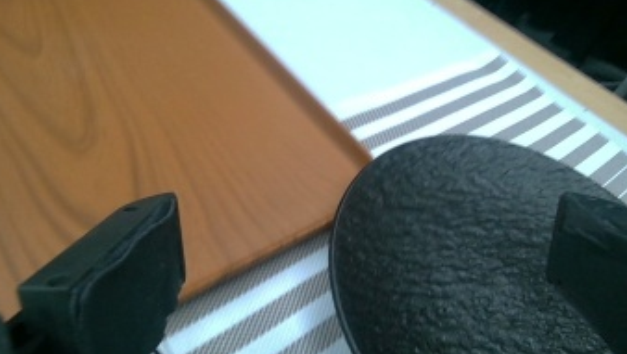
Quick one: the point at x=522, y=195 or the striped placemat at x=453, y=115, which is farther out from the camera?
striped placemat at x=453, y=115
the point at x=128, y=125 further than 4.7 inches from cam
yes
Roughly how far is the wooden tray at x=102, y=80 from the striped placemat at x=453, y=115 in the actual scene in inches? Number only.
10.3
